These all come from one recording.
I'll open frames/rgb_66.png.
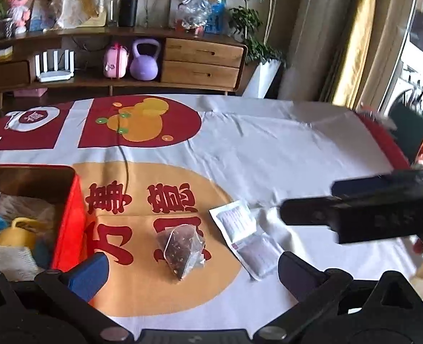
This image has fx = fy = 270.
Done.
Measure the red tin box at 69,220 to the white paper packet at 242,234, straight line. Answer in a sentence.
The distance of the red tin box at 69,220 from the white paper packet at 242,234 is about 0.6 feet.
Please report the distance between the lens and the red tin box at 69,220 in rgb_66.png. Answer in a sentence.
The distance from the camera to the red tin box at 69,220 in rgb_66.png is 0.6 feet.
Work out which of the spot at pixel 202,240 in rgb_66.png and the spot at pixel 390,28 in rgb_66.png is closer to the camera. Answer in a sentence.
Of the spot at pixel 202,240 in rgb_66.png and the spot at pixel 390,28 in rgb_66.png, the one in front from the camera's view is the spot at pixel 202,240 in rgb_66.png.
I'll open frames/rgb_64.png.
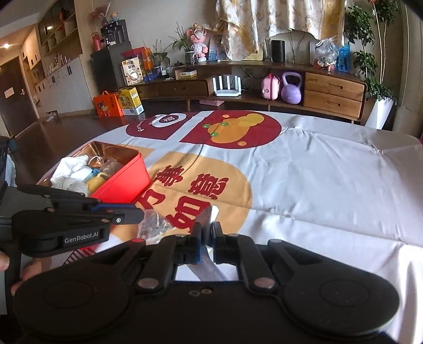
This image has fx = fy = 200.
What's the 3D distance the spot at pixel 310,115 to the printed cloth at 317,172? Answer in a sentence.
The vector from the spot at pixel 310,115 to the printed cloth at 317,172 has a length of 4.7 feet.
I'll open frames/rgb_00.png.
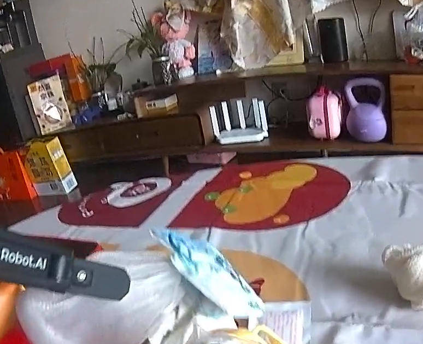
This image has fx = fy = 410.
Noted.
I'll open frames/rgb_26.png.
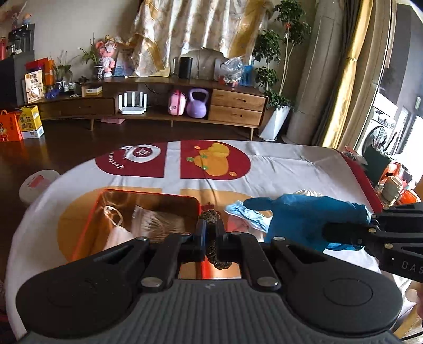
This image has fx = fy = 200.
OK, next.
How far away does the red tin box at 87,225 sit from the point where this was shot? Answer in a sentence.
From the viewpoint of this photo, the red tin box at 87,225 is 0.8 feet away.
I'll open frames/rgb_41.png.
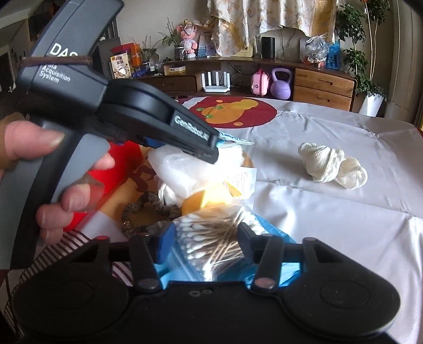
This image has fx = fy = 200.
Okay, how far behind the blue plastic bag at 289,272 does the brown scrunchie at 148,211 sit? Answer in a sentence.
The distance from the camera to the brown scrunchie at 148,211 minus the distance to the blue plastic bag at 289,272 comes out to 0.3 feet.
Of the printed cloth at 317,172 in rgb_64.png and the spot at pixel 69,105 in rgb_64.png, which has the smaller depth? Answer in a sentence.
Depth-wise, of the printed cloth at 317,172 in rgb_64.png and the spot at pixel 69,105 in rgb_64.png, the nearer is the printed cloth at 317,172 in rgb_64.png.
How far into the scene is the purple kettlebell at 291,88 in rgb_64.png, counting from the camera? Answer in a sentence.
The purple kettlebell at 291,88 in rgb_64.png lies at roughly 4.4 feet from the camera.
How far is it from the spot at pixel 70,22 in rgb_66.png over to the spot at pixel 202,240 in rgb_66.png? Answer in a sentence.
The distance from the spot at pixel 70,22 in rgb_66.png to the spot at pixel 202,240 in rgb_66.png is 5.8 feet.
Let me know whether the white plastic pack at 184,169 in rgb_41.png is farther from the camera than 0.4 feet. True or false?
true
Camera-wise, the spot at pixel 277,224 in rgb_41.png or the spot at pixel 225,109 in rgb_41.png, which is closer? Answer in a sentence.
Of the spot at pixel 277,224 in rgb_41.png and the spot at pixel 225,109 in rgb_41.png, the camera is closer to the spot at pixel 277,224 in rgb_41.png.
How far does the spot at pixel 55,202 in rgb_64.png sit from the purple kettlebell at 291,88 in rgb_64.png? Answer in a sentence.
Measured point to point, the purple kettlebell at 291,88 in rgb_64.png and the spot at pixel 55,202 in rgb_64.png are 5.4 feet apart.
